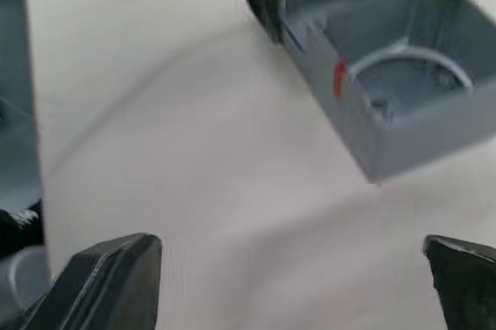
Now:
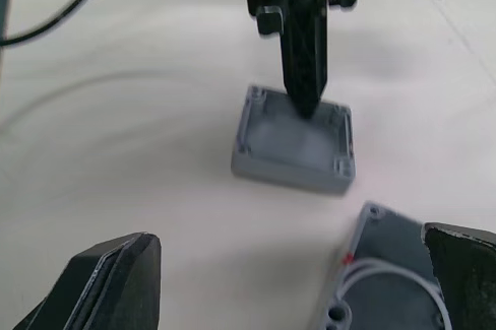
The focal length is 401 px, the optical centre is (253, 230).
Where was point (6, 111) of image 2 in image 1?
[40, 81]
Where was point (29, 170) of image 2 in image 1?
[72, 122]
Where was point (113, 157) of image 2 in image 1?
[141, 90]
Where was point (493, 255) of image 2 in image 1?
on the gripper
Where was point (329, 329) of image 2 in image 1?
moved
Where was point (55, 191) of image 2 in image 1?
[98, 133]
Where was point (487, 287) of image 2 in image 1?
on the gripper
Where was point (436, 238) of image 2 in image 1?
on the gripper
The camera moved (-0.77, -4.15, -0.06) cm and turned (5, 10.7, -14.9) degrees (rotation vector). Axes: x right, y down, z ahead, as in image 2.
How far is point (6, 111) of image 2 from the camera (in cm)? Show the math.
Match in image 1: (40, 81)
Lens distortion: small
Without the rotation = (40, 81) rotated by (-5, -10.7, 14.9) degrees = (-9, 42)
Shift in y = 42 - 111 = -69 px
Pixels from centre = 42 - 230 = -188 px
Depth = (focal length * move down - pixels from centre * move ahead) / shift = (401 * (-4.15) - (-188) * (-0.06)) / (-69) = (-1664.15 - 11.28) / (-69) = -1675.43 / (-69) = 24.3 cm
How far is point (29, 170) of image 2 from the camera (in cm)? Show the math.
Match in image 1: (72, 122)
Lens distortion: small
Without the rotation = (72, 122) rotated by (-5, -10.7, 14.9) degrees = (13, 94)
Shift in y = 94 - 170 = -76 px
Pixels from centre = 94 - 230 = -136 px
Depth = (focal length * move down - pixels from centre * move ahead) / shift = (401 * (-4.15) - (-136) * (-0.06)) / (-76) = (-1664.15 - 8.16) / (-76) = -1672.31 / (-76) = 22.0 cm
